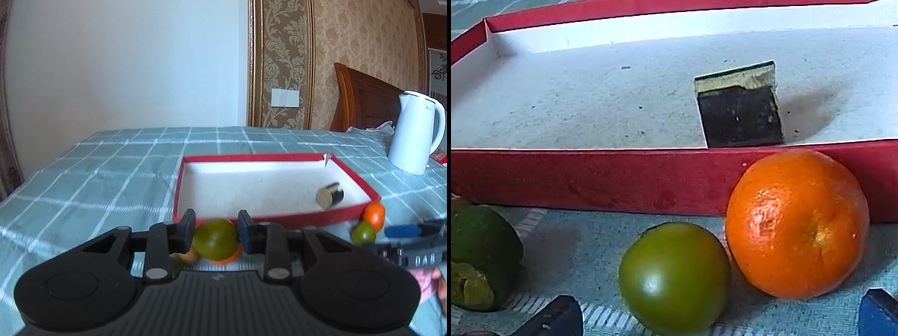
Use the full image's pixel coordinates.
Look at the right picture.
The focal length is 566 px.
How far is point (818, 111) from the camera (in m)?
0.267
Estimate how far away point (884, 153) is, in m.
0.179
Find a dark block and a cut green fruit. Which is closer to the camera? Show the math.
Dark block: at (739, 107), depth ≈ 23.2 cm
Cut green fruit: at (472, 257), depth ≈ 18.1 cm
Depths: 18.1 < 23.2
Closer to the camera: cut green fruit
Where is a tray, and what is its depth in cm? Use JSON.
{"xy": [622, 174], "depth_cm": 21.3}
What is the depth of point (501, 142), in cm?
29.7
